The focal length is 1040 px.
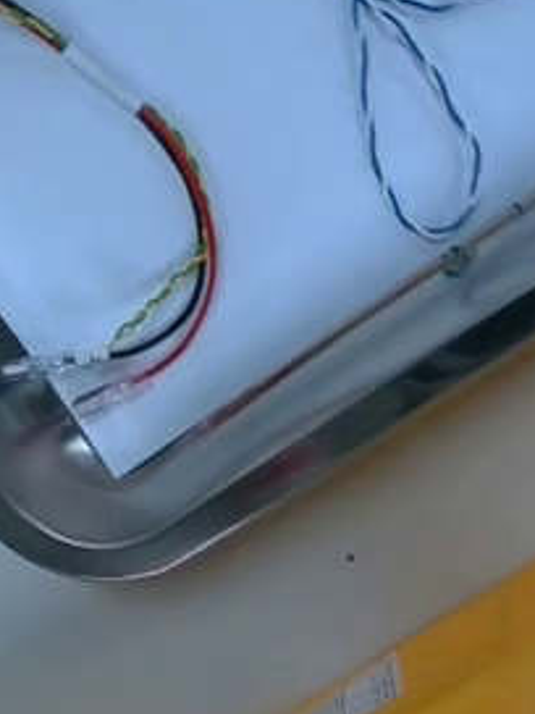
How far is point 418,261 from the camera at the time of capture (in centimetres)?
25.8

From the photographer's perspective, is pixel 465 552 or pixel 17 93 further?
pixel 465 552

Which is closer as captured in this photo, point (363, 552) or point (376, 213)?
point (376, 213)

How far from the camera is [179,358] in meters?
0.273

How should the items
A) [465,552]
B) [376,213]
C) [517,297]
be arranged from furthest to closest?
[465,552] > [376,213] > [517,297]

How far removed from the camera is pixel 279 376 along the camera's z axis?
0.885 ft

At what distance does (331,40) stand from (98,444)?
0.400 feet

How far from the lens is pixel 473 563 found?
285 mm

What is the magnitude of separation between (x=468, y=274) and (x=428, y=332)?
0.77 inches

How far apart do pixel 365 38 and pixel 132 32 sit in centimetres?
5.7

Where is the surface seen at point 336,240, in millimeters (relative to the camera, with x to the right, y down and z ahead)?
(17, -29, 259)

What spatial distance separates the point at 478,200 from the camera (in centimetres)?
25.2

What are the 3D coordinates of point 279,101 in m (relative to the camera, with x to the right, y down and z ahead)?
(0.003, -0.063, 0.252)

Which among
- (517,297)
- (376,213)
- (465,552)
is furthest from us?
(465,552)

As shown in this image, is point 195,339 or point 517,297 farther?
point 195,339

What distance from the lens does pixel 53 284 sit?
0.893 feet

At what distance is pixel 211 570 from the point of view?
0.295m

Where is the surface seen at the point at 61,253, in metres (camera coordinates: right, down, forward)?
(-0.054, -0.027, 0.270)

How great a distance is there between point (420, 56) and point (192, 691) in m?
0.189

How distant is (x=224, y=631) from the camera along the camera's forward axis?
0.300 meters

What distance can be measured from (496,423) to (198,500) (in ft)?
0.264

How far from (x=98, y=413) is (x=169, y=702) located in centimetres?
9.3

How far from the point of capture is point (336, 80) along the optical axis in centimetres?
24.8
